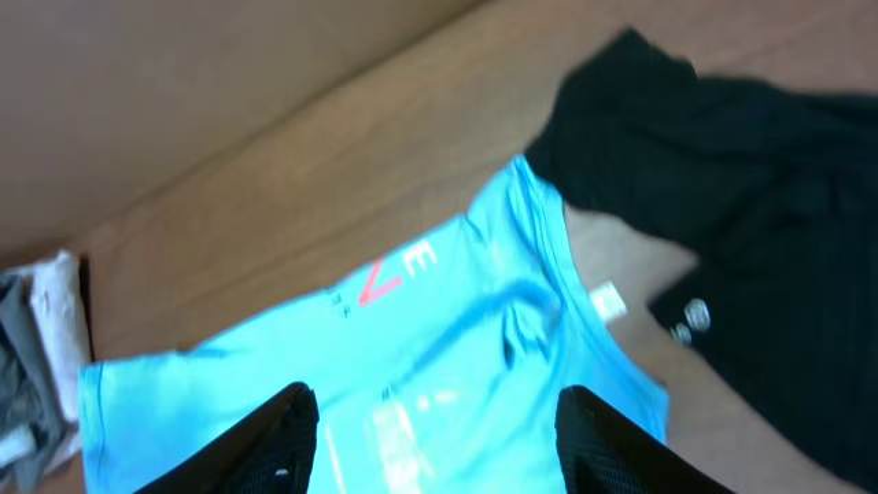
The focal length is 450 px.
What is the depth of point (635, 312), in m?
0.39
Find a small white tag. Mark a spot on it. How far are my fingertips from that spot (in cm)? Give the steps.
Where the fingertips would meet: at (434, 408), depth ≈ 9.5 cm
Small white tag: at (605, 295), depth ≈ 40.0 cm
Ahead = object depth − fingertip depth = 40.0 − 9.5 = 30.5 cm
Right of the fingertips ≈ 15.4 cm
Down from the fingertips ≈ 1.1 cm
Straight-line distance = √(ahead² + right² + down²) = √(30.5² + 15.4² + 1.1²) = 34.2 cm
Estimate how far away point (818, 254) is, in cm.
32.9
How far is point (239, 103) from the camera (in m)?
0.50
